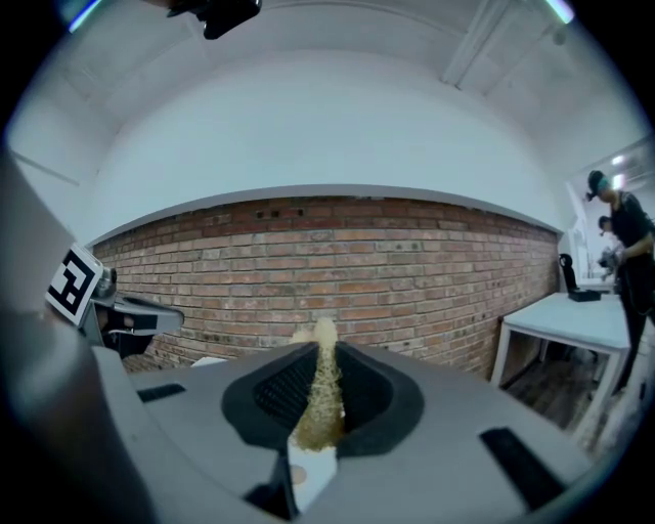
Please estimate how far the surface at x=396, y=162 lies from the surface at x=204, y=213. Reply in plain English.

Close to 0.964 m.

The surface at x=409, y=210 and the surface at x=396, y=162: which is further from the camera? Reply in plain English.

The surface at x=409, y=210 is the farther one.

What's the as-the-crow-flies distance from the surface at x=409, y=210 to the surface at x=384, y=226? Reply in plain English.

Roughly 0.174 m.

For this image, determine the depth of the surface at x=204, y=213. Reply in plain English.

Maybe 0.657 m.

